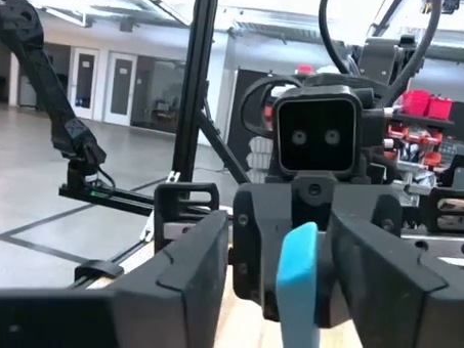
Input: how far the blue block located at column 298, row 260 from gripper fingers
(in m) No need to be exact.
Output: 0.02 metres.
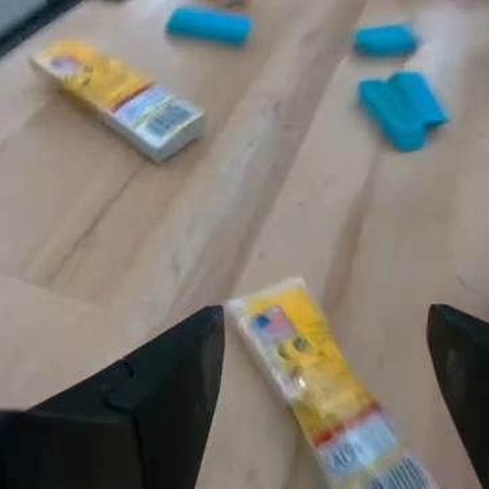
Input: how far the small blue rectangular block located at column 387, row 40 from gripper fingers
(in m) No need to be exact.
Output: 0.29 metres.
